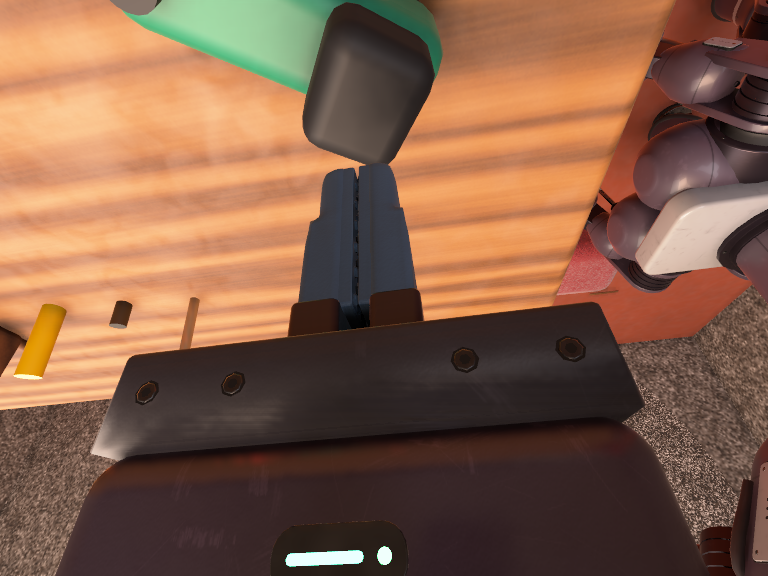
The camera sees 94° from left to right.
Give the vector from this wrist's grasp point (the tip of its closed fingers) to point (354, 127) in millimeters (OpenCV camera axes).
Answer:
(-7, -38, 20)

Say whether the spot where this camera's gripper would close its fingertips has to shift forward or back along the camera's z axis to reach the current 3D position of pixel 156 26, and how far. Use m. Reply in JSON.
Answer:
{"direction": "forward", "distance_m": 0.020}

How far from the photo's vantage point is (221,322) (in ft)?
1.450

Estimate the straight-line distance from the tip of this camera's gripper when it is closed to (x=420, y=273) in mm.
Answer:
254

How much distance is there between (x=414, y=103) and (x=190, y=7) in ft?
0.315

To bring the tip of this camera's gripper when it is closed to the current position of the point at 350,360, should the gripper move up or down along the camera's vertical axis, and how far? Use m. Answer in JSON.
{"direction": "down", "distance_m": 0.041}

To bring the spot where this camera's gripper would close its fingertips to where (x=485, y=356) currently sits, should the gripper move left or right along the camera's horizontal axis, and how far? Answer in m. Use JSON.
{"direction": "right", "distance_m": 0.023}

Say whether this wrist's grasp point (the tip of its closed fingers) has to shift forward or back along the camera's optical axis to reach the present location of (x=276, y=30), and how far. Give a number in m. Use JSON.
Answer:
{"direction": "forward", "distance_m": 0.021}

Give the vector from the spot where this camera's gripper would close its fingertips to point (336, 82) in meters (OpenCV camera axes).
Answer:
(-0.012, -0.049, 0.006)

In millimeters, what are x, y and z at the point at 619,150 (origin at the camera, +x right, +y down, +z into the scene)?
(763, -446, 1167)

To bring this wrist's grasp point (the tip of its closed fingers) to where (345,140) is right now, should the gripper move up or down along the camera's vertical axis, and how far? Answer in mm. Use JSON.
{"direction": "up", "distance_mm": 35}

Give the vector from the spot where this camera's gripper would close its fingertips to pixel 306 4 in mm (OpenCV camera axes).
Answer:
(-25, -85, 15)

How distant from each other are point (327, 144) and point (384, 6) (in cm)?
6.3

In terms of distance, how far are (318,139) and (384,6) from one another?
0.063m

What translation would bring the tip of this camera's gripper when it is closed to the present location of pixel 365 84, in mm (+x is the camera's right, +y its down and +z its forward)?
(-1, -48, 6)

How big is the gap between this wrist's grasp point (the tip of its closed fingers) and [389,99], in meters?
0.047

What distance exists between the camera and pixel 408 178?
0.915 ft

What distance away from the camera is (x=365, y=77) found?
133mm

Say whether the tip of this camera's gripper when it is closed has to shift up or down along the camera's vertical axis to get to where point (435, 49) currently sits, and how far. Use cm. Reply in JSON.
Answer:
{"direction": "up", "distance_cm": 8.0}

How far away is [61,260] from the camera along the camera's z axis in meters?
0.339
